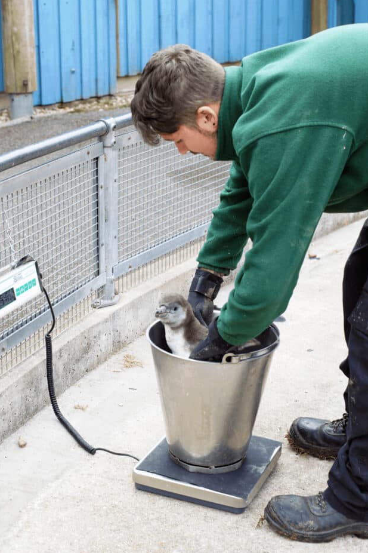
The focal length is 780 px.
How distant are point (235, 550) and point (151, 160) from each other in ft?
7.85

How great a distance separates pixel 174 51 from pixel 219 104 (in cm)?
22

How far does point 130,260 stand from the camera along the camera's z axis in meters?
4.40

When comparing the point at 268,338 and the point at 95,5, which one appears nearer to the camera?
the point at 268,338

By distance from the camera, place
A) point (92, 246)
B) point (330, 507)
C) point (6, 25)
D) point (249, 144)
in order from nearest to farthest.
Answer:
point (249, 144)
point (330, 507)
point (92, 246)
point (6, 25)

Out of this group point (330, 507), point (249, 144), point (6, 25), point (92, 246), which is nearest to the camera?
point (249, 144)

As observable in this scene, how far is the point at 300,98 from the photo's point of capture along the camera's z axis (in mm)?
2289

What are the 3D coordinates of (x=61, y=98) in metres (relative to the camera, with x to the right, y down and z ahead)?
(-1.24, -1.81, 7.95)

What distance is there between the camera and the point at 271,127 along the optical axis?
2287mm

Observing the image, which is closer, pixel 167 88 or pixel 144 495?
pixel 167 88

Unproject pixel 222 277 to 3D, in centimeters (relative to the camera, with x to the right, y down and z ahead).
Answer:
(16, 0, 333)

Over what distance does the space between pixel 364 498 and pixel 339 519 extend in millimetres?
130

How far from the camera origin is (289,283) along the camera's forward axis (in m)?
2.44

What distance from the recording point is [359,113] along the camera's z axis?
2.32 metres

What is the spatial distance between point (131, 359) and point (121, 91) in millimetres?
5192

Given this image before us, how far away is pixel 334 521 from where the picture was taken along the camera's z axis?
2846mm

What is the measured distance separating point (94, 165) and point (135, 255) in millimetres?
674

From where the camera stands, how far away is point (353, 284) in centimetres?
310

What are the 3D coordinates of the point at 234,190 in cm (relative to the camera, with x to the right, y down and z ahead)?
(20, -33, 307)

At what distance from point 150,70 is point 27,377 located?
168 centimetres

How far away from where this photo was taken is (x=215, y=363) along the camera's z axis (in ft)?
9.37

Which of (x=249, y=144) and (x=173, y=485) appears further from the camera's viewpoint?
(x=173, y=485)

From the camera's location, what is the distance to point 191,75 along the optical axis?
2441 mm
